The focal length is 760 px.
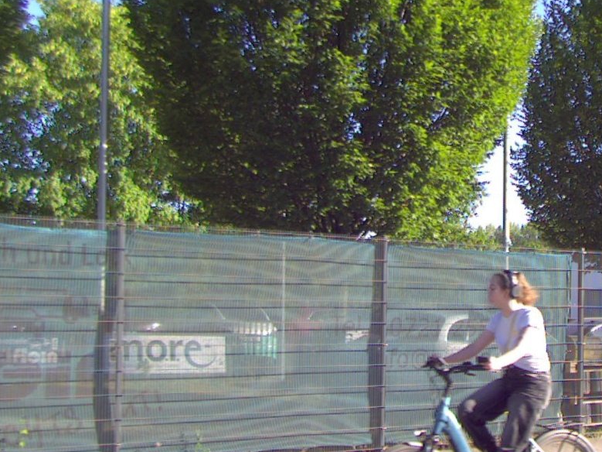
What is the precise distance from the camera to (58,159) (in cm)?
4002

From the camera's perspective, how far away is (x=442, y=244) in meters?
7.83

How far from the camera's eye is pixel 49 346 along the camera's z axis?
21.7ft

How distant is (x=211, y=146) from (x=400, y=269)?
2.27 metres

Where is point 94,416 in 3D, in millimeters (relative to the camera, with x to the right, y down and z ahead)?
(-1736, 1569, 6672)

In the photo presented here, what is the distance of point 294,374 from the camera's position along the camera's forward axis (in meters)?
7.25

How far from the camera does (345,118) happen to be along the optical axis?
26.1 feet

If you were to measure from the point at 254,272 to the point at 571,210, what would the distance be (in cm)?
499

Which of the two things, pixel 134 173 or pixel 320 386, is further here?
pixel 134 173

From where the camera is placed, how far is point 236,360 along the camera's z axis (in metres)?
7.12

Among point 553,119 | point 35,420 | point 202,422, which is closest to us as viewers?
point 35,420

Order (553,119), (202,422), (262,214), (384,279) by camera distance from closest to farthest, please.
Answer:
(202,422)
(384,279)
(262,214)
(553,119)

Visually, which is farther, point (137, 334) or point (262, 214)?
point (262, 214)

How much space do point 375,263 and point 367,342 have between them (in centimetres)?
76

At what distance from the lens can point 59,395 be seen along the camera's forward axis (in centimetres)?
662

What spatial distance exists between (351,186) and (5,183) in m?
31.6

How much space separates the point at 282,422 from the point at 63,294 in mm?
2243

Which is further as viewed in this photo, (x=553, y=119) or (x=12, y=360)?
(x=553, y=119)

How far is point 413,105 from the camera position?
7293 mm

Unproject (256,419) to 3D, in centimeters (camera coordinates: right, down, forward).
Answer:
(-41, 175, 713)

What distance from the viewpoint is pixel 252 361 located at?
7.11m

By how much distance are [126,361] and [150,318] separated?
0.40m

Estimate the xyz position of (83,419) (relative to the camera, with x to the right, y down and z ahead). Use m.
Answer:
(-1.83, 1.59, 6.67)
